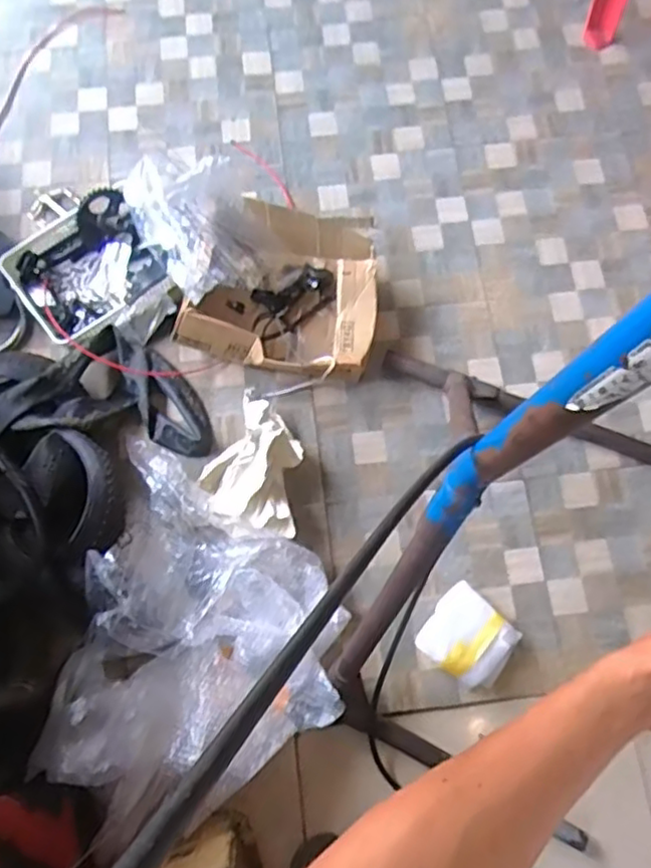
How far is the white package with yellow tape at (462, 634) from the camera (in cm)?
120.4
